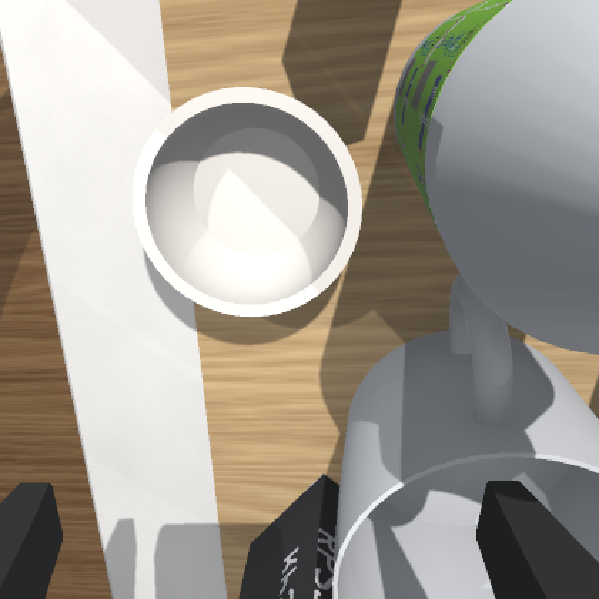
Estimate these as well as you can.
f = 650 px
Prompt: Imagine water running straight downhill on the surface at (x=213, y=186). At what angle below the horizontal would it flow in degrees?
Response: 0°

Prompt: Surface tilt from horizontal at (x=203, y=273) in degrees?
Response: 71°

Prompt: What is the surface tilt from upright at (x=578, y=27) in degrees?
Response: 28°

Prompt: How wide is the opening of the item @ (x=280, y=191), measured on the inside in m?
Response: 0.065 m

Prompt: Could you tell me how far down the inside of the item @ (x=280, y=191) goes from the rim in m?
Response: 0.025 m

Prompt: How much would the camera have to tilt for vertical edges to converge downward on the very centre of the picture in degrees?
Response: 21°

